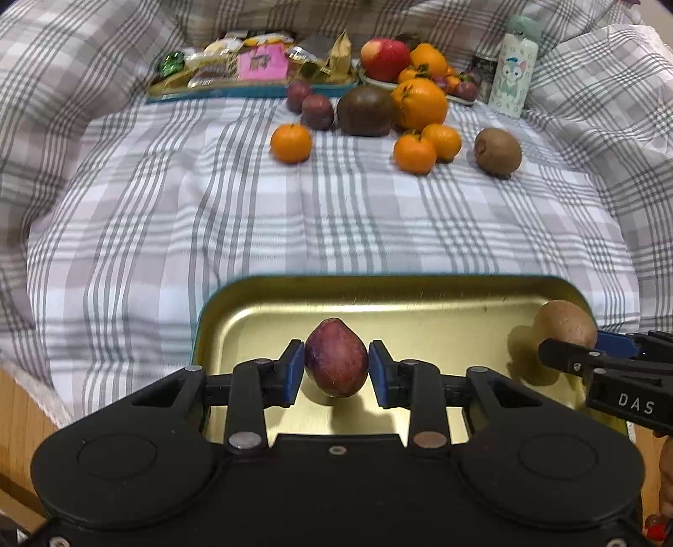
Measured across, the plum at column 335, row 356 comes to 1.5 in.
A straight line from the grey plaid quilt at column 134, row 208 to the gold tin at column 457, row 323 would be 11.6 in long.
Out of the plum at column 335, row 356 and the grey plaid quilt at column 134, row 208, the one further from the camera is the grey plaid quilt.
